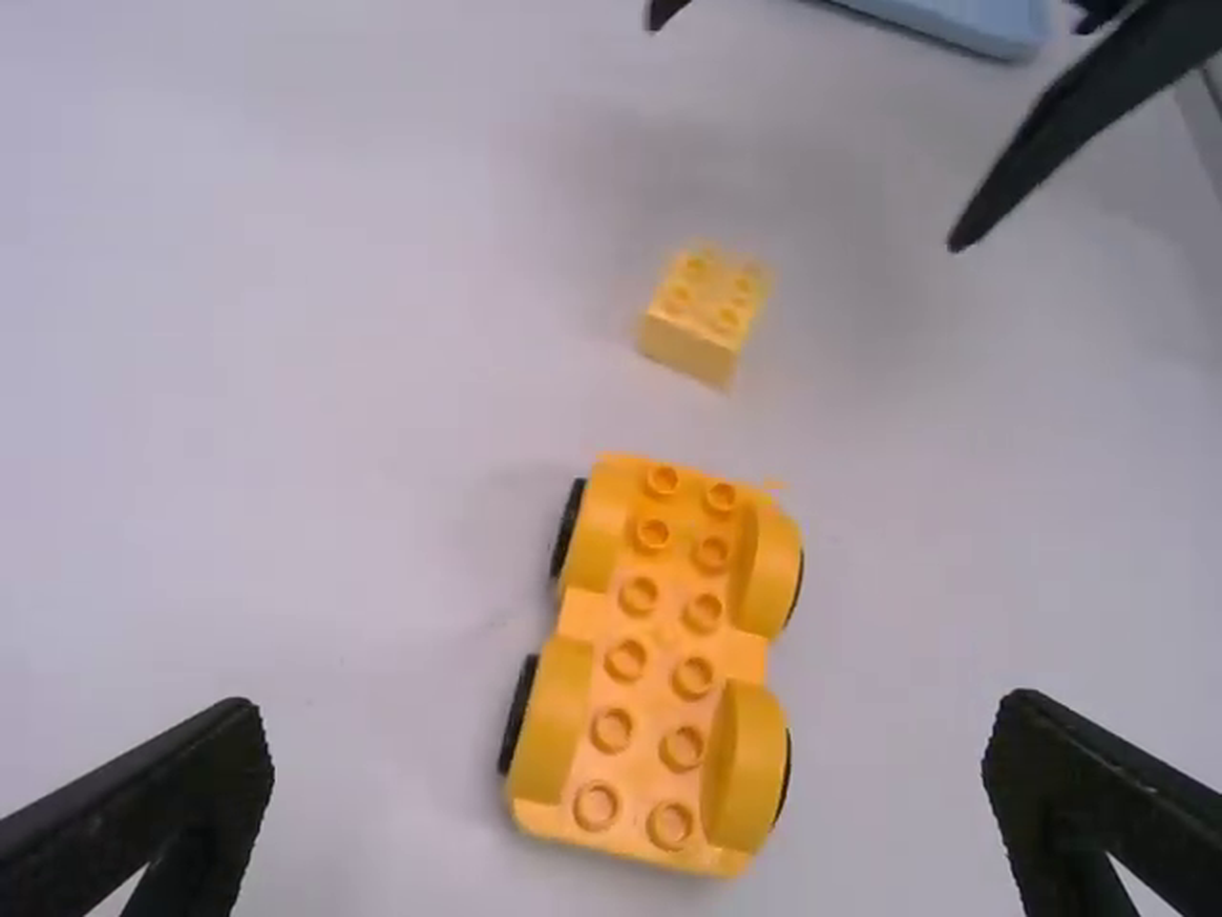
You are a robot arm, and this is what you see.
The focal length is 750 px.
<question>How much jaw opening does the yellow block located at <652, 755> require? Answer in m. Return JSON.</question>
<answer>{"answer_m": 0.051}</answer>
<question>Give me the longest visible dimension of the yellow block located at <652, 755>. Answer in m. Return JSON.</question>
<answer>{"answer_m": 0.093}</answer>
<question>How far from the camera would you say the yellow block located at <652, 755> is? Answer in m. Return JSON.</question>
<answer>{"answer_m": 0.164}</answer>
